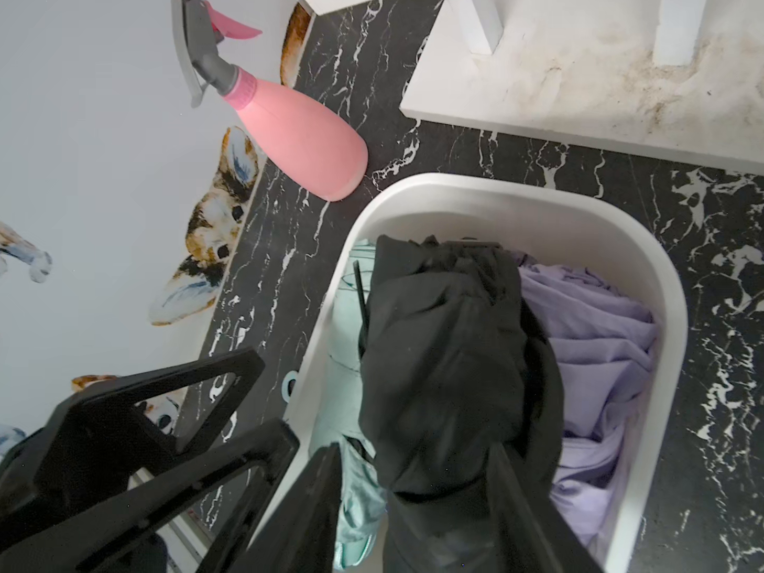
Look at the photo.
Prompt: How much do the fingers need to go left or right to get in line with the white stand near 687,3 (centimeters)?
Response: 17.1 cm right

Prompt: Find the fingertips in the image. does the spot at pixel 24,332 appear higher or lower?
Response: Higher

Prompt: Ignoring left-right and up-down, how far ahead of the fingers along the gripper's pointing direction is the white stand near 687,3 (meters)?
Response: Around 0.207 m

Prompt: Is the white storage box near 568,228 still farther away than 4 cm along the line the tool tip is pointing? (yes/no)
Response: Yes

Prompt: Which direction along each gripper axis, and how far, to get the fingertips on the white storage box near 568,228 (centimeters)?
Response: 6.8 cm right; 2.9 cm up; 8.8 cm forward

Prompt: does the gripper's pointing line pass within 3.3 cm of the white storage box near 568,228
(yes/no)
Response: No

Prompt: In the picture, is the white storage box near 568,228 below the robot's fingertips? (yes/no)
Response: No

